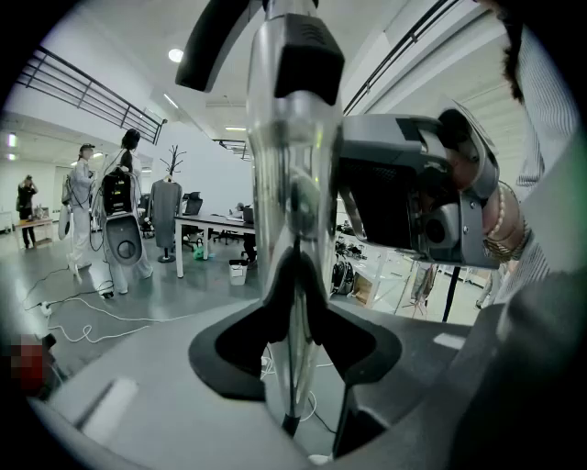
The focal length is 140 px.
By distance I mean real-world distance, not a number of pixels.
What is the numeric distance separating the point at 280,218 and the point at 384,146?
0.071 m

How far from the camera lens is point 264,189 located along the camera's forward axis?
60 millimetres

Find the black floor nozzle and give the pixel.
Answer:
[215, 41]

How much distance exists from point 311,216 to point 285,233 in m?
0.015

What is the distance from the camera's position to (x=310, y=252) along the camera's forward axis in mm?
68

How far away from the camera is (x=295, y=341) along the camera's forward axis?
0.073m

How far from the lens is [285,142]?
51mm

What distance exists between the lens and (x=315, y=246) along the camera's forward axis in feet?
0.222

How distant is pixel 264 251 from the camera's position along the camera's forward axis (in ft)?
0.234

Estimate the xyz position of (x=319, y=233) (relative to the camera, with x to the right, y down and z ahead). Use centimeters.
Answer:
(1.2, 0.0, 6.4)

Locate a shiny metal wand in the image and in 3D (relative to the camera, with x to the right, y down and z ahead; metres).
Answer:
(292, 139), at (-0.001, -0.039, 0.051)

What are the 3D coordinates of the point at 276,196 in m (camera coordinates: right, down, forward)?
(-0.008, -0.017, 0.062)

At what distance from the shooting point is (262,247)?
0.233ft

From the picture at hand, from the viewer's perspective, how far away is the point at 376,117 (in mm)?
62

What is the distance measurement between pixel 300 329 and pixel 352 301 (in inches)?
73.32
